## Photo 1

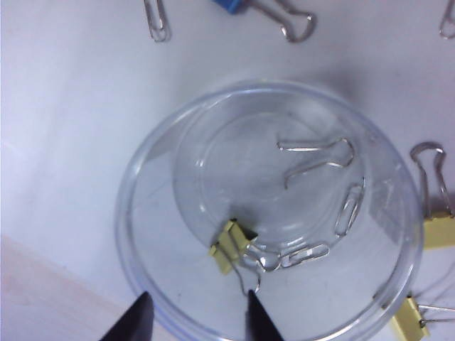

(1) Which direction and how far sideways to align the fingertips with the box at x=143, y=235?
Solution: 43 mm to the left
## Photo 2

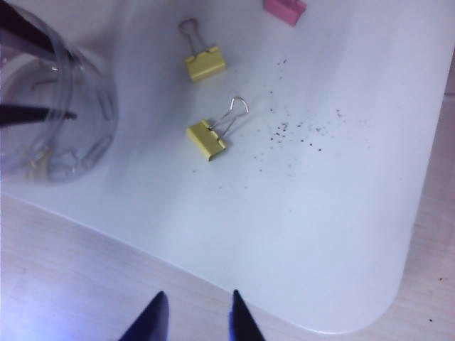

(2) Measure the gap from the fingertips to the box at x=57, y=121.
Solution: 197 mm
